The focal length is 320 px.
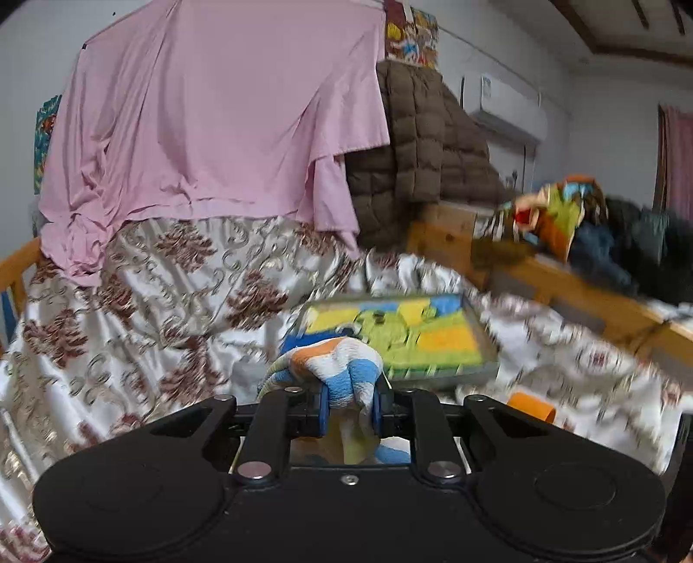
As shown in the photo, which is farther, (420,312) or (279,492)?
(420,312)

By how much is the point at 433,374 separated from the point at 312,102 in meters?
1.074

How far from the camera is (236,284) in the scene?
2.283ft

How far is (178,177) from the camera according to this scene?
3.016 feet

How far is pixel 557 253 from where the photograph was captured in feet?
1.971

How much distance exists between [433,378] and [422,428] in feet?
1.391

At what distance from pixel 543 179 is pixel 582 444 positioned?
2758 mm

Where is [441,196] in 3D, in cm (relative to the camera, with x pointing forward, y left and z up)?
(94.3, -27.9, 31.8)

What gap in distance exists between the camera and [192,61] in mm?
815

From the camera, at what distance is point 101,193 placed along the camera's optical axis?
0.783 metres

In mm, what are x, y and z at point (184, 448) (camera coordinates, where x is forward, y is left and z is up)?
(62, 38, -34)

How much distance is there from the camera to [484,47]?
4.751ft

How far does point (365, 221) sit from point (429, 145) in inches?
11.95

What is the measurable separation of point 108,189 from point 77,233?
22.4 centimetres

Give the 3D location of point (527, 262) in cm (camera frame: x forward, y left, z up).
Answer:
(65.2, -39.8, 8.4)

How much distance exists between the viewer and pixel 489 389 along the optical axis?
49.9 centimetres

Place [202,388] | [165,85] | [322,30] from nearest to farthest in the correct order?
1. [202,388]
2. [165,85]
3. [322,30]

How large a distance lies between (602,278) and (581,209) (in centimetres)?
19.4

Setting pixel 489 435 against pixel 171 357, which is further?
pixel 171 357

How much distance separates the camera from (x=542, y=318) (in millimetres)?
529

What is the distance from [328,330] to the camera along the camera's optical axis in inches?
25.74

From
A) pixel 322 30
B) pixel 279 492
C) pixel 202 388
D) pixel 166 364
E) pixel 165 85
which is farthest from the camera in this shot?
pixel 322 30

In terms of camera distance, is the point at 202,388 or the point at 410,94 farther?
the point at 410,94
